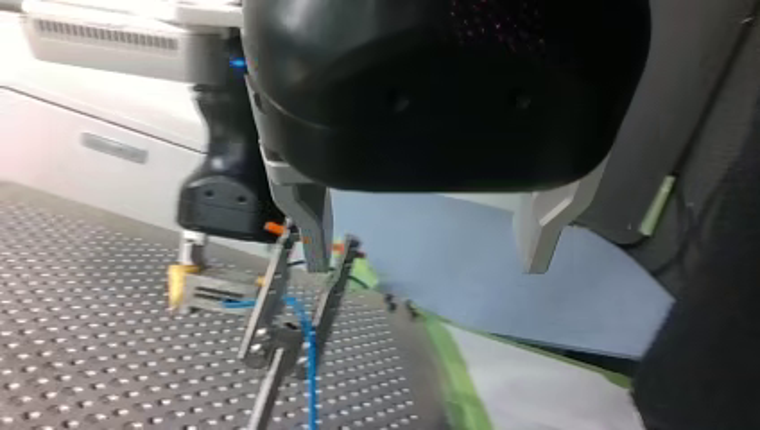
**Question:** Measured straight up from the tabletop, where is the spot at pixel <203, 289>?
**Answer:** about 9.3 cm

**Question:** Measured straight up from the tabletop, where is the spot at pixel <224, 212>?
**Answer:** about 13.1 cm

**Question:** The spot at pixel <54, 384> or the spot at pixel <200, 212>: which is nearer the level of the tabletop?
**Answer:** the spot at pixel <54, 384>

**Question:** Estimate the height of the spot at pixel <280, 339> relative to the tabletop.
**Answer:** about 11.5 cm

